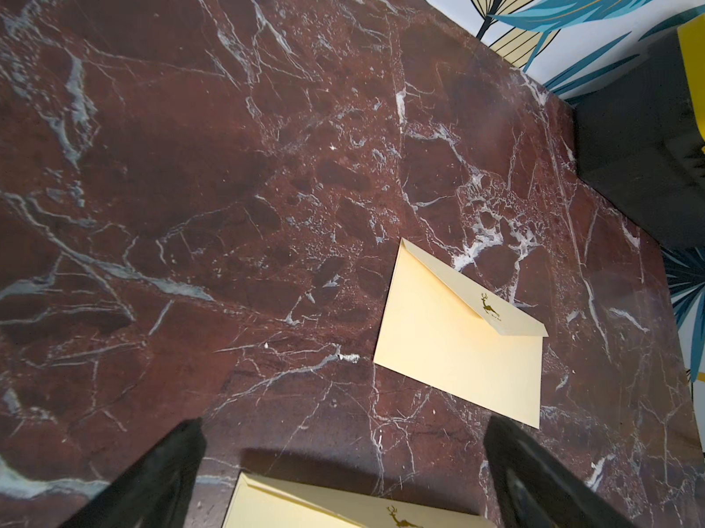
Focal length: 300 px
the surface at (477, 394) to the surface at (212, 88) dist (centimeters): 33.7
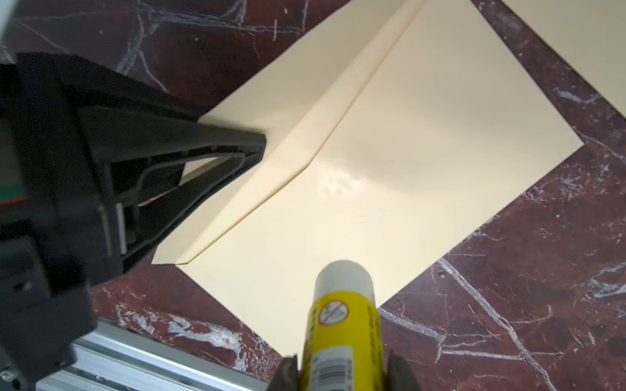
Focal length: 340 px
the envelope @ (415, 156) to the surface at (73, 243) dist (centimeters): 14.8
